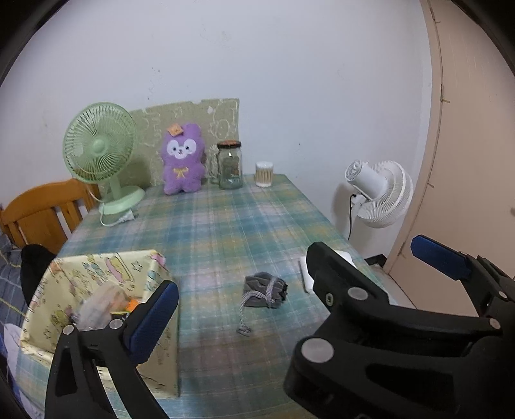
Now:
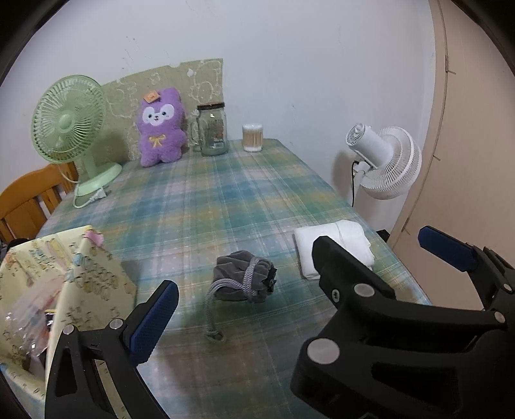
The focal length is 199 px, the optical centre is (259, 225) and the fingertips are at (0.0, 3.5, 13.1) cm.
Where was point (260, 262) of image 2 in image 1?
[277, 280]
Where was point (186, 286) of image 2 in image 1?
[220, 297]
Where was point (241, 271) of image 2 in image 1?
[264, 286]
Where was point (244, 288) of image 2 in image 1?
[266, 297]
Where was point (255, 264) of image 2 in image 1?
[274, 281]
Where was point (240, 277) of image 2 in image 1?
[264, 290]
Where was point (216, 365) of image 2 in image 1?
[246, 351]
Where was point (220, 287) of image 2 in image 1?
[250, 297]
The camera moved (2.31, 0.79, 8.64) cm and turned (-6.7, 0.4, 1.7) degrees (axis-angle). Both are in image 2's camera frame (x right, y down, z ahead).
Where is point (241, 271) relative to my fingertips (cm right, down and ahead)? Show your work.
Same point in image 1: (264, 286)
Lens distortion: small
With the camera's turn undone = (264, 286) rotated by (6.7, -0.4, -1.7) degrees = (264, 261)
Shift in x = 264 - 241 = 23 px
Pixels from centre = 264 - 259 = 5 px
Depth = (focal length * move right - pixels from centre * move ahead) / shift = (199 * 2.31 - 5 * 8.64) / 23 = (459.69 - 43.2) / 23 = 416.49 / 23 = 18.1 cm
Right of the camera = (x - centre x) * depth / focal length = (241 - 259) * 18.1 / 199 = -1.6 cm
Down from the camera = (y - centre y) * depth / focal length = (271 - 225) * 18.1 / 199 = 4.2 cm
From the fingertips = (right, down, depth) - fingertips = (-1.6, 4.2, 18.1) - (0.0, 3.5, 13.1) = (-1.6, 0.7, 5.0) cm
Between the fingers? no
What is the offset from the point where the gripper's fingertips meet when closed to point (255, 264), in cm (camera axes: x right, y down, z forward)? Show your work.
Same point in image 1: (274, 281)
Lens distortion: small
With the camera's turn undone = (274, 281) rotated by (6.7, -0.4, -1.7) degrees = (274, 256)
Shift in x = 274 - 255 = 19 px
Pixels from centre = 274 - 259 = 15 px
Depth = (focal length * move right - pixels from centre * move ahead) / shift = (199 * 2.31 - 15 * 8.64) / 19 = (459.69 - 129.6) / 19 = 330.09 / 19 = 17.4 cm
Right of the camera = (x - centre x) * depth / focal length = (255 - 259) * 17.4 / 199 = -0.3 cm
Down from the camera = (y - centre y) * depth / focal length = (264 - 225) * 17.4 / 199 = 3.4 cm
From the fingertips = (right, down, depth) - fingertips = (-0.3, 3.4, 17.4) - (0.0, 3.5, 13.1) = (-0.3, -0.1, 4.3) cm
Between the fingers? no
